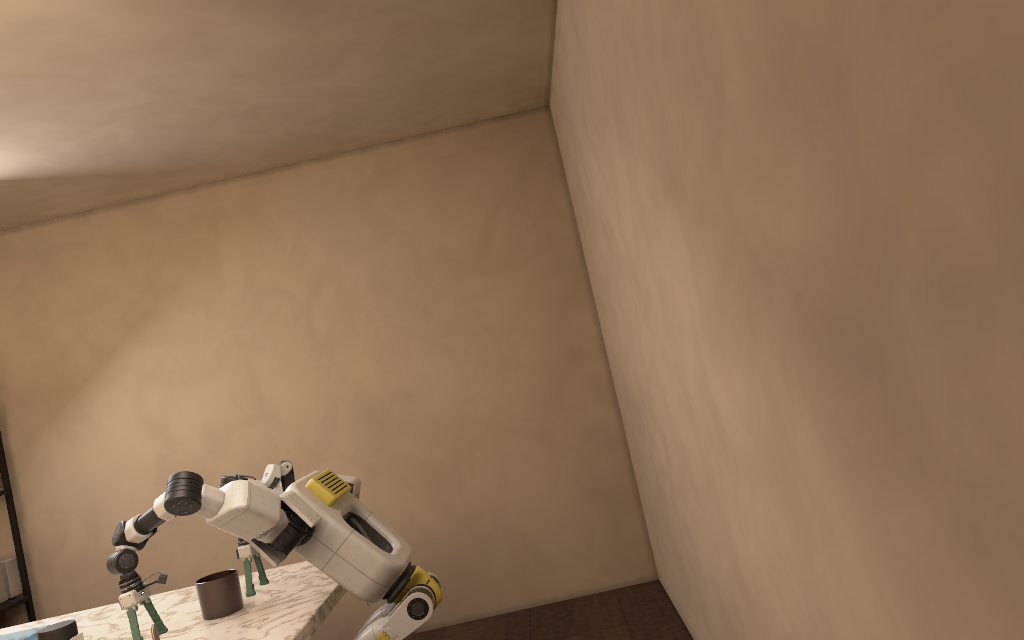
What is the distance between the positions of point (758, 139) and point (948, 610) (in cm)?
76.2

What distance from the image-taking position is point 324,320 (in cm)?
474.3

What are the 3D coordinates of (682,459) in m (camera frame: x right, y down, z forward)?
(0.620, 0.507, 2.817)

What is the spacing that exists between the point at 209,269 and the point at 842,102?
4425 millimetres

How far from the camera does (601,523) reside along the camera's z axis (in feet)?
15.249

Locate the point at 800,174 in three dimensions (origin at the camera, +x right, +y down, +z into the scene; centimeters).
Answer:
(43.5, -21.9, 116.8)

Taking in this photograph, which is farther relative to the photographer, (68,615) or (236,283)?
(236,283)

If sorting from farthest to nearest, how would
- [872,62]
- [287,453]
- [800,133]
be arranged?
[287,453], [800,133], [872,62]

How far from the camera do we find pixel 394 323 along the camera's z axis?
4.732 metres

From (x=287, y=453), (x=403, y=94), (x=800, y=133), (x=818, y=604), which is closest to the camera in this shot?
(x=800, y=133)

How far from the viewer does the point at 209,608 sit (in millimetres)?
2964

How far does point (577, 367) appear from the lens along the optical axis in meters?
4.694

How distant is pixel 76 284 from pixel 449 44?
2890 millimetres

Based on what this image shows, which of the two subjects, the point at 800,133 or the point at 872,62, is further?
the point at 800,133

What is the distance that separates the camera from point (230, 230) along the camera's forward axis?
478.2 centimetres

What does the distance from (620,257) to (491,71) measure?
4.636 ft

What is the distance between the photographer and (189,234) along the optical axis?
478.7 centimetres

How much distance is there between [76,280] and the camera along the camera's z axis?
15.715 feet

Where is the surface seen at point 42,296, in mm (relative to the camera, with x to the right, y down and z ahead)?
(-2902, -145, 4790)

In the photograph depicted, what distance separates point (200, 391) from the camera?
474.0cm

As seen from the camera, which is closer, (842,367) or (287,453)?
(842,367)

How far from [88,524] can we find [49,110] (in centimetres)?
262.3

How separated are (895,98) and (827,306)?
1.295 feet
